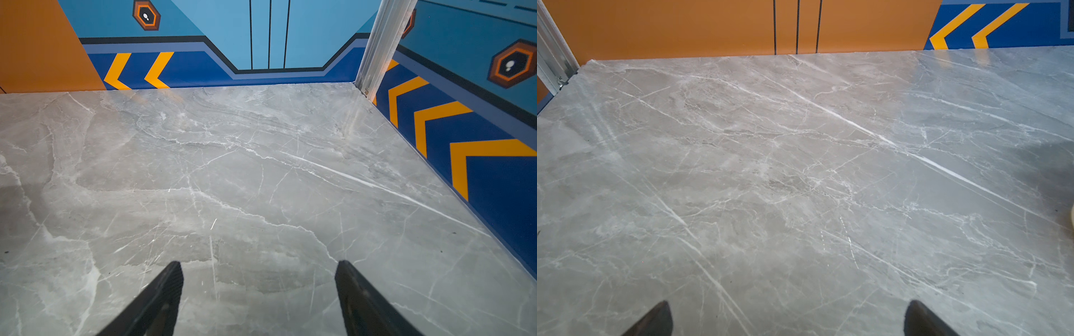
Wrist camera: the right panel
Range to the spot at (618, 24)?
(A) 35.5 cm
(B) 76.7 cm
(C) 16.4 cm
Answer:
A
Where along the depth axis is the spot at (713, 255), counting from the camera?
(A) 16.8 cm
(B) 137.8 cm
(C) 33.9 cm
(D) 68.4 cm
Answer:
A
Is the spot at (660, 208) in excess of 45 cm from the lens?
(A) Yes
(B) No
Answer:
B
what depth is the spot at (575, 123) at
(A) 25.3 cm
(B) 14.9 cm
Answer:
A
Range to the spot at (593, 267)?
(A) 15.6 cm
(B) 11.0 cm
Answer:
A
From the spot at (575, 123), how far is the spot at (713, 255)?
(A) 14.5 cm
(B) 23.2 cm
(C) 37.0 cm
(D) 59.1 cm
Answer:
B
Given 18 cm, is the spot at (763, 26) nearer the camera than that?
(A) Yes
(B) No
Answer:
B
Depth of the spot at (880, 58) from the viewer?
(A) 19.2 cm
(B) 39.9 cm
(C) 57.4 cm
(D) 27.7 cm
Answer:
B
